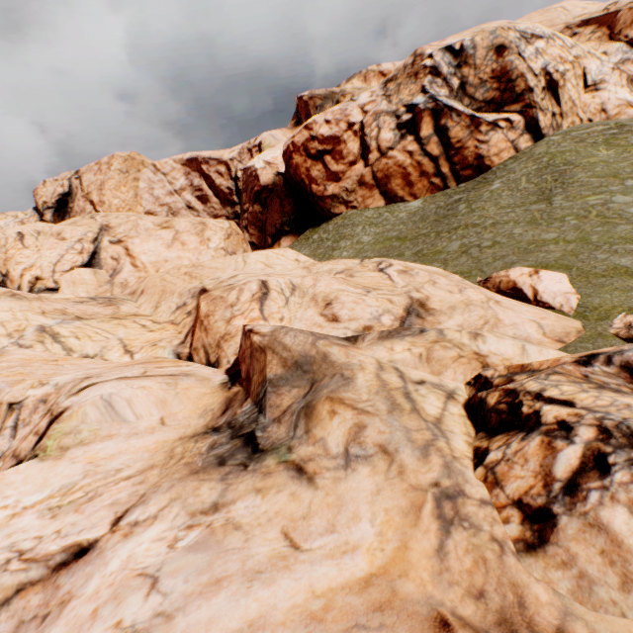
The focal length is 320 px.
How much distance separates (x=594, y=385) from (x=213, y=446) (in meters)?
7.17

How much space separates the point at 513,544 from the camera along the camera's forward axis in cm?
347

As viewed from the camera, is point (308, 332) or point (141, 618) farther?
point (308, 332)

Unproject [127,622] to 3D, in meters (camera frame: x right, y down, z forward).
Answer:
(-1.85, 2.99, 3.10)

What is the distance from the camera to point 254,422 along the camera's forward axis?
725 centimetres

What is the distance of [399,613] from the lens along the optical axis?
9.78ft

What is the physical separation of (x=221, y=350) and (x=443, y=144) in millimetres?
31473

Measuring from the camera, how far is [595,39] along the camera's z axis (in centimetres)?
3997

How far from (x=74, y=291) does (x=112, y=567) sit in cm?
2726

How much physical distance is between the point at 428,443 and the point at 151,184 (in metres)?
69.0

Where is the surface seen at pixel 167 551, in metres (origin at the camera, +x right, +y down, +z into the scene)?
(-1.95, 3.08, 4.14)

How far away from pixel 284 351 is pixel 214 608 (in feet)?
18.1

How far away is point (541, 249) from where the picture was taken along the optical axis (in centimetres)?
1573

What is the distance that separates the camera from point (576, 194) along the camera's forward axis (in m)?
19.7

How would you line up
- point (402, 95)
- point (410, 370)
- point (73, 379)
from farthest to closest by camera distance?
point (402, 95) → point (73, 379) → point (410, 370)

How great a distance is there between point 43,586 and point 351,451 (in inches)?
180

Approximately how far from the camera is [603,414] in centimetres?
399

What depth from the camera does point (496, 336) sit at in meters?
8.77

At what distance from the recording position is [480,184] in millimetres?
28578

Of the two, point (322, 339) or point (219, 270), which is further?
point (219, 270)

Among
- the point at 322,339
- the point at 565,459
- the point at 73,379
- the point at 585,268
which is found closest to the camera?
the point at 565,459

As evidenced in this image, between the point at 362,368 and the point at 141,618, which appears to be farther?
the point at 362,368

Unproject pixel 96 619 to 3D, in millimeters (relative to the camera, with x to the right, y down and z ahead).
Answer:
(-2320, 3195, 3336)
